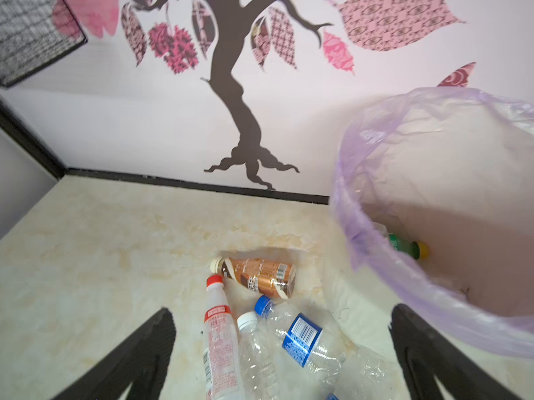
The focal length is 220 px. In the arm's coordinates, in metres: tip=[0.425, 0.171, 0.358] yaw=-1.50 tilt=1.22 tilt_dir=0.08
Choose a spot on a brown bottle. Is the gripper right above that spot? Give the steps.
Brown bottle: at (267, 277)
Going straight down, the gripper lands at: (287, 386)
Gap right in the picture ≈ -0.030 m
Gap up in the picture ≈ 0.134 m
Picture right, in the arm's axes = (cos(yaw), sin(yaw)) = (cos(-1.50), sin(-1.50)) = (0.071, -0.997)
Picture up, in the arm's axes = (-sin(yaw), cos(yaw)) = (0.997, 0.071)
Move = gap right × picture right + gap up × picture up = -0.030 × (0.071, -0.997) + 0.134 × (0.997, 0.071) = (0.131, 0.039) m
Goal = tip + move = (0.425, 0.171) + (0.131, 0.039) = (0.556, 0.210) m
Distance to move = √(0.131² + 0.039²) = 0.137 m
Lined up (within 0.02 m)? 0.137 ≥ 0.02, so no
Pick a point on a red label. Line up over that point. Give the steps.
Red label: at (223, 309)
Going straight down, the gripper lands at: (287, 386)
Gap right in the picture ≈ -0.106 m
Gap up in the picture ≈ 0.094 m
Picture right, in the arm's axes = (cos(yaw), sin(yaw)) = (cos(-1.50), sin(-1.50)) = (0.071, -0.997)
Picture up, in the arm's axes = (-sin(yaw), cos(yaw)) = (0.997, 0.071)
Move = gap right × picture right + gap up × picture up = -0.106 × (0.071, -0.997) + 0.094 × (0.997, 0.071) = (0.086, 0.112) m
Goal = tip + move = (0.425, 0.171) + (0.086, 0.112) = (0.511, 0.283) m
Distance to move = √(0.086² + 0.112²) = 0.141 m
Lined up before moving (within 0.02 m)? 0.141 ≥ 0.02, so no
